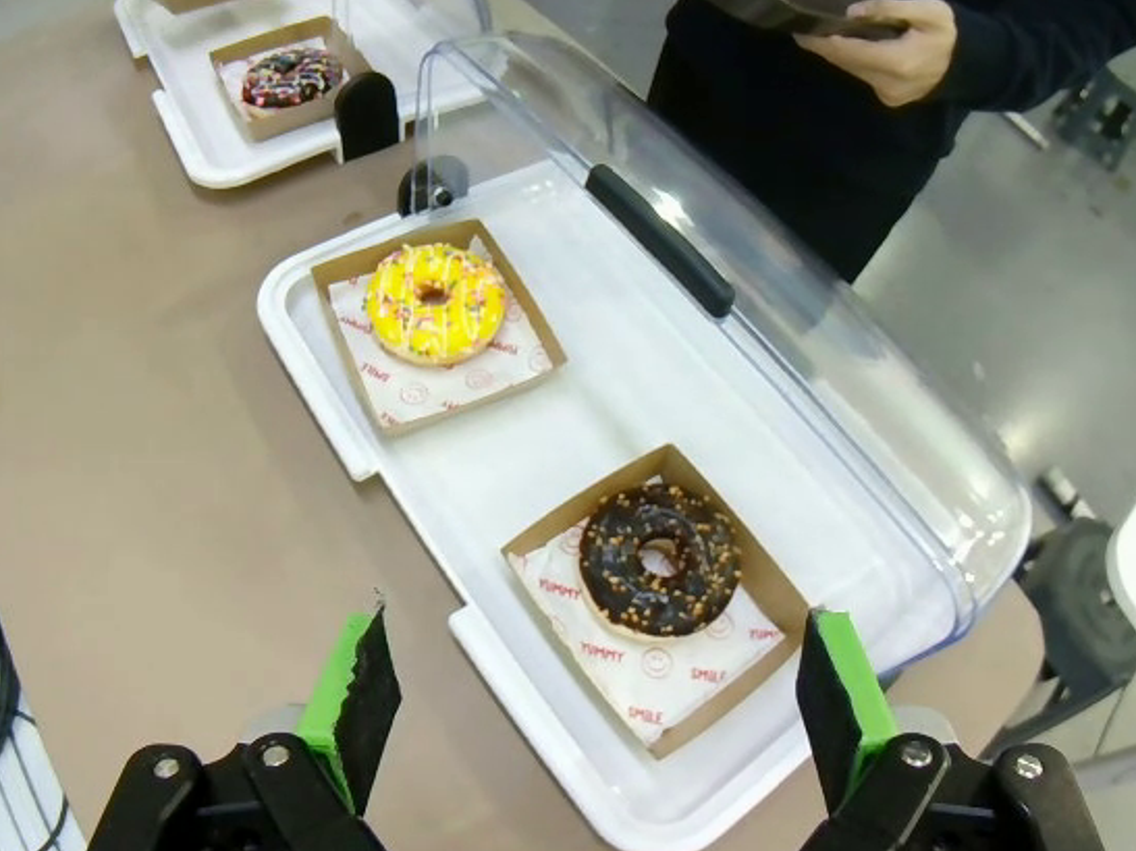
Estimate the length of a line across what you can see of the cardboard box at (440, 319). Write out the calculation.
Real size ≈ 13.4 cm
Opposite edges: (342, 356), (525, 288)
Size in the image = √((525 - 342)² + (356 - 288)²) = 195 px
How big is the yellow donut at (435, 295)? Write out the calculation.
Real size ≈ 9.4 cm
Opposite edges: (366, 304), (505, 304)
Size in the image = 505 - 366 = 139 px
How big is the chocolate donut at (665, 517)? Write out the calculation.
Real size ≈ 9.2 cm
Opposite edges: (580, 560), (738, 560)
Size in the image = 738 - 580 = 158 px
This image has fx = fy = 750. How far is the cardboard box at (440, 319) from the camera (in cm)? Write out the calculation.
Depth = focal length · real size / size in the image = 750 · 13.4 / 195 = 51.5 cm
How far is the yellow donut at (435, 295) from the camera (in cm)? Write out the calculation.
Depth = focal length · real size / size in the image = 750 · 9.4 / 139 = 50.7 cm
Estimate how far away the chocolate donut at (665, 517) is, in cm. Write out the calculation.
Depth = focal length · real size / size in the image = 750 · 9.2 / 158 = 43.7 cm
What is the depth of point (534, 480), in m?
0.463
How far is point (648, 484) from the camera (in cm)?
44.2
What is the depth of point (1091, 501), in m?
1.706
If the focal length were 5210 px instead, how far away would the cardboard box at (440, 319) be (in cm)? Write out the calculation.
Depth = focal length · real size / size in the image = 5210 · 13.4 / 195 = 358.0 cm
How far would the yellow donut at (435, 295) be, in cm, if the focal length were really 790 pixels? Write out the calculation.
Depth = focal length · real size / size in the image = 790 · 9.4 / 139 = 53.4 cm
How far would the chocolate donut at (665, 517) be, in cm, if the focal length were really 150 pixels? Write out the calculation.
Depth = focal length · real size / size in the image = 150 · 9.2 / 158 = 8.7 cm
